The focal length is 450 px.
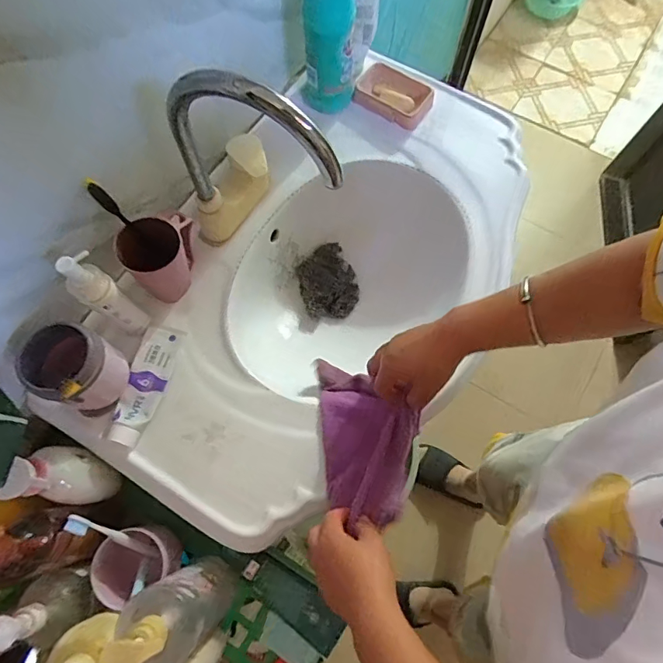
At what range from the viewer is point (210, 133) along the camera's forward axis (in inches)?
25.89

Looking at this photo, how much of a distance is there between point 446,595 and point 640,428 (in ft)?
3.201

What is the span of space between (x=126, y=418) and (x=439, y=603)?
87.8 centimetres

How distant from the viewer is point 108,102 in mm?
482

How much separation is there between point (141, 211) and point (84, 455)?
32.7 centimetres

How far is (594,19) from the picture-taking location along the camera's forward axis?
69.18 inches

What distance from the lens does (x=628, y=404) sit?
0.971 feet

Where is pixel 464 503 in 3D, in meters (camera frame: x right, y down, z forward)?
(0.363, 0.469, 1.240)

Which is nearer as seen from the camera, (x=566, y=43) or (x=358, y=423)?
(x=358, y=423)

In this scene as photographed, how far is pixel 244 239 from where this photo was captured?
2.270ft

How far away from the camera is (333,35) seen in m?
0.642

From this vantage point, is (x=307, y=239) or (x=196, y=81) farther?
(x=307, y=239)

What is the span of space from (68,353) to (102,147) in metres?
0.235

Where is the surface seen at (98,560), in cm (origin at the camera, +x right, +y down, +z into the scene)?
(-28.4, 28.0, 55.6)

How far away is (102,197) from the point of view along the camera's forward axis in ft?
1.692

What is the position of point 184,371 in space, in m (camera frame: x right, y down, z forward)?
(-0.198, 0.054, 0.610)

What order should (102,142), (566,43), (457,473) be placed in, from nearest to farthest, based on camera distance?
(102,142) < (457,473) < (566,43)

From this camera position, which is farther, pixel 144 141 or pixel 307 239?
pixel 307 239

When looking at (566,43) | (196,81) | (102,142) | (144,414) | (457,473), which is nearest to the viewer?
(196,81)

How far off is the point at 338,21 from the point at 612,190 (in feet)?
3.796

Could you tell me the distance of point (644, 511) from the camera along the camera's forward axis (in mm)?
237

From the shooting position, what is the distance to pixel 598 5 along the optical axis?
1.762 meters

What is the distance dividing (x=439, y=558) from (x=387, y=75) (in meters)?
1.186
